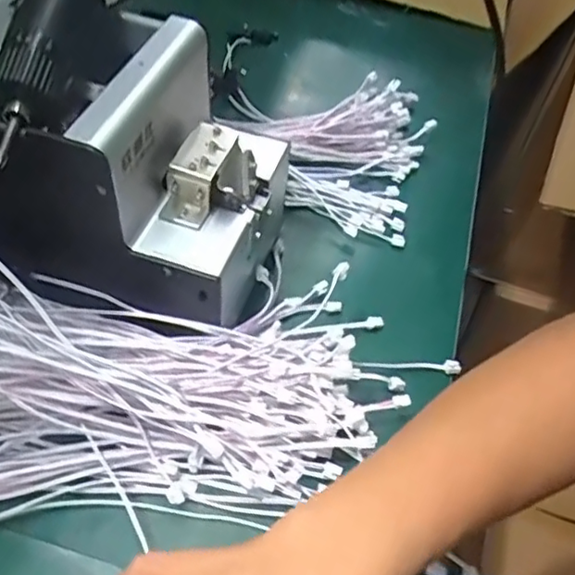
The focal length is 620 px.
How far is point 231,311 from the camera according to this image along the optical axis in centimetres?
40.9

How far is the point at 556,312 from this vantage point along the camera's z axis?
0.871 meters

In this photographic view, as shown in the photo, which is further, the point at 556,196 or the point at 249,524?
the point at 556,196

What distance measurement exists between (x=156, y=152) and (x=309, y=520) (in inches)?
8.23

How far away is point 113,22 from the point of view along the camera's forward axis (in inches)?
14.19

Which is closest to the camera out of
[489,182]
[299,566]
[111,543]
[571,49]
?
[299,566]

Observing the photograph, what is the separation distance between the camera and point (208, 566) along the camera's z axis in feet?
0.818

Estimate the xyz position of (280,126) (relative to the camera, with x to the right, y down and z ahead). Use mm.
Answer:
(-6, -134, 525)

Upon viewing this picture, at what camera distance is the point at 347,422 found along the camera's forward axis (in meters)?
0.351

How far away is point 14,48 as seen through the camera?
0.965 feet

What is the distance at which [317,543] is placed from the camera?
261mm

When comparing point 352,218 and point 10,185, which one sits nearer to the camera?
point 10,185

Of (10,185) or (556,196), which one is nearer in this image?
(10,185)

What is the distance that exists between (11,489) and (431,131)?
41.2 centimetres

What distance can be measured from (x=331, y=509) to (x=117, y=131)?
20.2cm

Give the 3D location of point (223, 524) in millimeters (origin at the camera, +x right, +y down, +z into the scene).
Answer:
(-34, 126, 327)

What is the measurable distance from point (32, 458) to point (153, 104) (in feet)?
0.643

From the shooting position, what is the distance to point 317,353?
0.365 metres

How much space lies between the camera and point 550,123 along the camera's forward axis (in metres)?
0.706

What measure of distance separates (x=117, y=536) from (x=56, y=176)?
184 mm

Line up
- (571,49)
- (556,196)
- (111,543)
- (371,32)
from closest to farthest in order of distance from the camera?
(111,543) < (571,49) < (371,32) < (556,196)

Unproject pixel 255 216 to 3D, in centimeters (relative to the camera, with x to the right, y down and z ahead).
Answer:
(-1.9, -4.2, 36.8)

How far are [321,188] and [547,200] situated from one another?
536 millimetres
